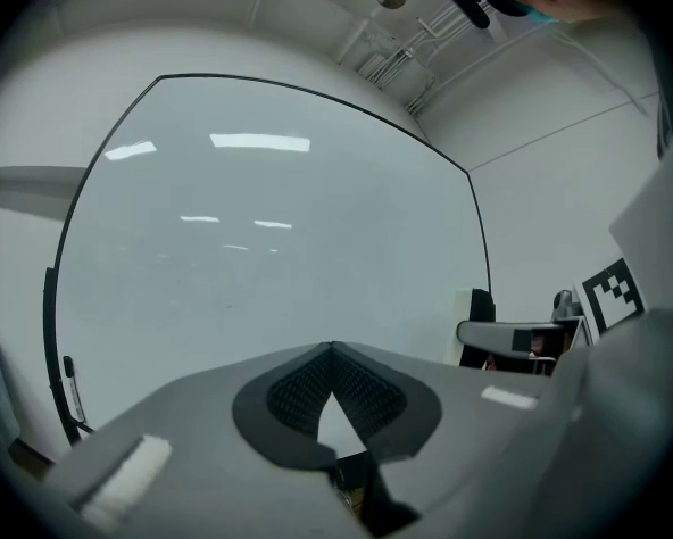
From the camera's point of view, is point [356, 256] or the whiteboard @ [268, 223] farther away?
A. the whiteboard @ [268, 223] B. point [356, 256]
B
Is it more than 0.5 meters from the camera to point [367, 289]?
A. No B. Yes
A
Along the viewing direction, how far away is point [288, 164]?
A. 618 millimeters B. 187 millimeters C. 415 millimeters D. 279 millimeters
D
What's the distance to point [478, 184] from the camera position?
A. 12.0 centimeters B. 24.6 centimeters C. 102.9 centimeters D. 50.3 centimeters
C
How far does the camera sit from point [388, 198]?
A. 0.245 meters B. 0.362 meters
B
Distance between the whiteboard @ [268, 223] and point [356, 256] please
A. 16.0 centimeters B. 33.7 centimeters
A
